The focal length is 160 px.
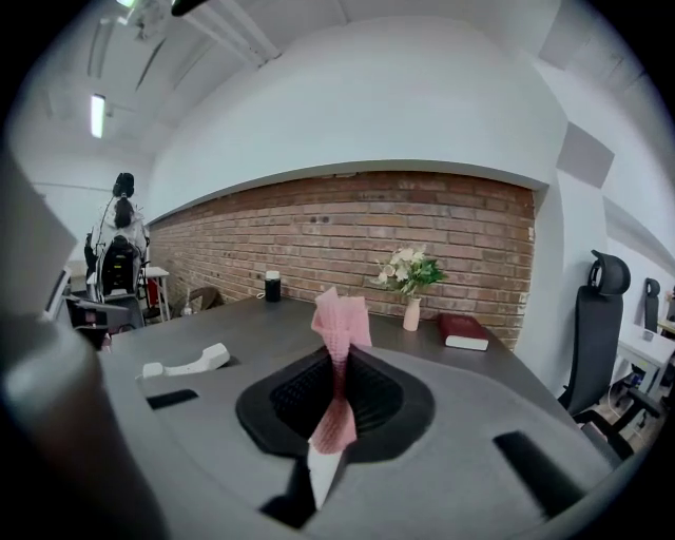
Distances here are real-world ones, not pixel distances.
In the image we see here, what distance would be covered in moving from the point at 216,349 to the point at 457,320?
0.818 meters

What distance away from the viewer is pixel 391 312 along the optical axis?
2.337 ft

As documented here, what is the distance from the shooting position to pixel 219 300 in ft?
3.608

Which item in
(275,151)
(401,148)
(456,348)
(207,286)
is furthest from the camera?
(207,286)

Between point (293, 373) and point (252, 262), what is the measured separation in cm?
107.9

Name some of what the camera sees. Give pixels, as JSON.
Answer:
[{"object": "table", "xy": [190, 363]}]

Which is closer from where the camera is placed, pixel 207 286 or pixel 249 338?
pixel 249 338

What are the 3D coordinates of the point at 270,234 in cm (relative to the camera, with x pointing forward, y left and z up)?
(92.0, 42.7, 18.8)

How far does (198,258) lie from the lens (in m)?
1.247

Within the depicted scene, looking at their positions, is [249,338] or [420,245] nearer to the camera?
[249,338]

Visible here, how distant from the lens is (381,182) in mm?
690

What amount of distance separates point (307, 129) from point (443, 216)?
779 mm

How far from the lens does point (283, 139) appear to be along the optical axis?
2.267 feet

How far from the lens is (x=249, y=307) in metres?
0.674

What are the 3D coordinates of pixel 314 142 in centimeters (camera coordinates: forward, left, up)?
(63.5, 11.9, 57.8)

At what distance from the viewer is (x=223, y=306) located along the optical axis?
635 mm

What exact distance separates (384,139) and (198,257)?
177.1 centimetres

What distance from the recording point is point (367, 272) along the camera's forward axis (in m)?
0.742
